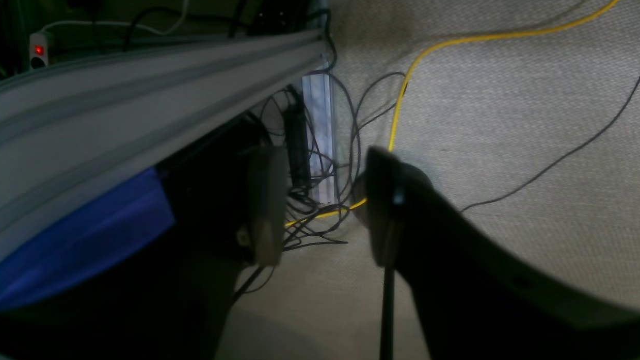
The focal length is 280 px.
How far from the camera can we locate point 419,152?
2.199 feet

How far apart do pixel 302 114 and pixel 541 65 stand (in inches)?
19.23

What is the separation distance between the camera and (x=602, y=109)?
540 millimetres

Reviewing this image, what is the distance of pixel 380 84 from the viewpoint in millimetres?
625

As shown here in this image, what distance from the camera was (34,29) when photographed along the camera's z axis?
80.2 cm

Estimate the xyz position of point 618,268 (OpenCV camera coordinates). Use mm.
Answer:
(740, 220, 676)

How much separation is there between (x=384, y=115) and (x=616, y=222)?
1.920ft

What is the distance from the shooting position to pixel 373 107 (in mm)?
652

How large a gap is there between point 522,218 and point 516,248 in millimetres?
95

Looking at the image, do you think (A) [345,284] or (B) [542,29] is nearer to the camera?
(B) [542,29]

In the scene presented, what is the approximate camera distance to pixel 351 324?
3.402ft

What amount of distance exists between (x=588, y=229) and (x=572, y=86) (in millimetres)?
354

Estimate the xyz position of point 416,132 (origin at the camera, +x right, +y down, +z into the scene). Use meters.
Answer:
(0.224, -0.110, 0.651)

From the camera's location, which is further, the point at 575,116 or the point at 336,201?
the point at 336,201

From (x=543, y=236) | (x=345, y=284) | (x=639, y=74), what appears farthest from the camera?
(x=345, y=284)

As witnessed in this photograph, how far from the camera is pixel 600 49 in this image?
499 millimetres

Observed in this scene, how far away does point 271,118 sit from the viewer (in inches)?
27.39

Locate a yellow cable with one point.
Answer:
[405, 82]

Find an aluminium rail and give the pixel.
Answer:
(122, 98)
